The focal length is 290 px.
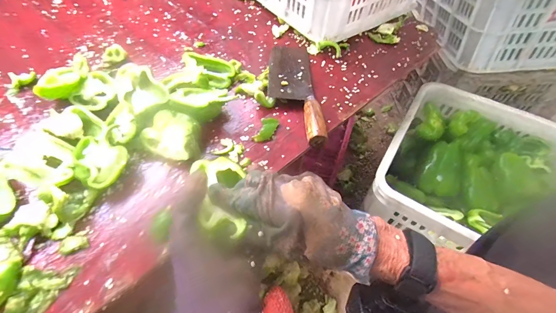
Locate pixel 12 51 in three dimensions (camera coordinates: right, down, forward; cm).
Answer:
(-52.6, -20.8, 57.6)

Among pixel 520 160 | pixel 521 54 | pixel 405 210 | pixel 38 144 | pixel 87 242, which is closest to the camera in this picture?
pixel 87 242

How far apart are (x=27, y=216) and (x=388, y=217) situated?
56.4cm

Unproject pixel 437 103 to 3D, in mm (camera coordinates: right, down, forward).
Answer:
(371, -124, 677)

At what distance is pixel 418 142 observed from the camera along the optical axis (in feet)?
2.048

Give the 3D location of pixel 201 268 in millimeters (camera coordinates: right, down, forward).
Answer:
(-60, 88, 229)

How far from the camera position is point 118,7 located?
0.687m

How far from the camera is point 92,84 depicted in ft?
1.600

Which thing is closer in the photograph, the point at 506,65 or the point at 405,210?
the point at 405,210

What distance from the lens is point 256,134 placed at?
469 mm

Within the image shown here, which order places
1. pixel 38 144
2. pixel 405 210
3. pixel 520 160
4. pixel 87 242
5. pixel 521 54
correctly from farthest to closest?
pixel 521 54 → pixel 520 160 → pixel 405 210 → pixel 38 144 → pixel 87 242

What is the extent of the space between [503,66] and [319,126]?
0.519 meters

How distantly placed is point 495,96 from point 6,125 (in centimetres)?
105.3

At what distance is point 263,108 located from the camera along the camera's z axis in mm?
503

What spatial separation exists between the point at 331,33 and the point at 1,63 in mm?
638

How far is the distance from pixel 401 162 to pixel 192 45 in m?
0.512

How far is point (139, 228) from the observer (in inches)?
15.03

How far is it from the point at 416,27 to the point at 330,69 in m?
0.249

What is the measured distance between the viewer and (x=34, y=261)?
35.1 cm

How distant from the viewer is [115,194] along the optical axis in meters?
0.410

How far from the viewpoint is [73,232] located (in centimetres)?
37.2

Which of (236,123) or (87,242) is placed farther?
(236,123)
